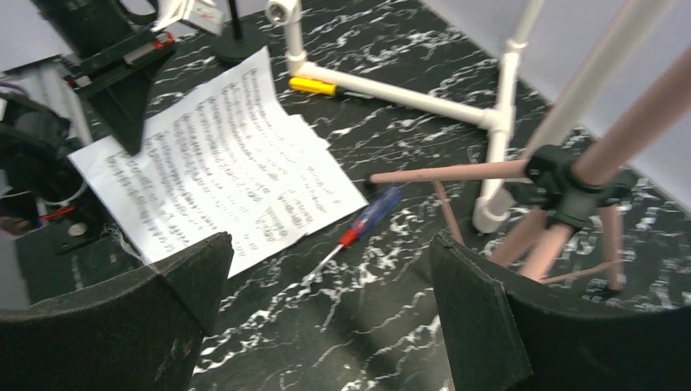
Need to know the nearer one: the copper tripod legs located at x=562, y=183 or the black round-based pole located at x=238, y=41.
The copper tripod legs is the nearer one.
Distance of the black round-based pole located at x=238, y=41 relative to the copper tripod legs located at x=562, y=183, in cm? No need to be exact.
It comes to 65 cm.
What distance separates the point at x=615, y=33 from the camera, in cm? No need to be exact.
That's 24 cm.
